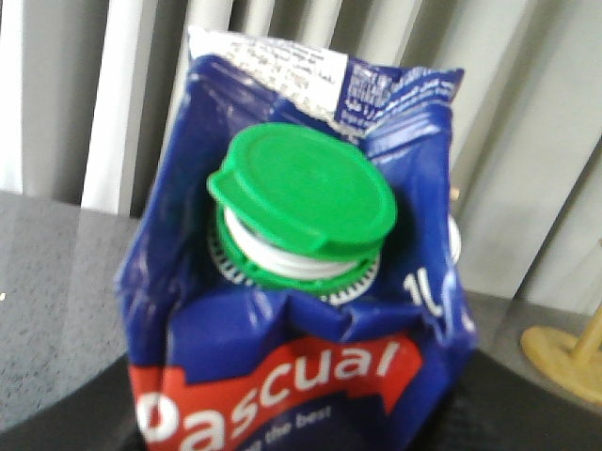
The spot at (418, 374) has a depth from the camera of 2.9 inches.
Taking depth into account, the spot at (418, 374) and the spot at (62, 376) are 13.9 inches apart.
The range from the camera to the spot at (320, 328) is 2.6 inches.
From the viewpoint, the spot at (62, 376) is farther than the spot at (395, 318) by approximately 11.0 inches.
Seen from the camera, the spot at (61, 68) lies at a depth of 21.0 inches.
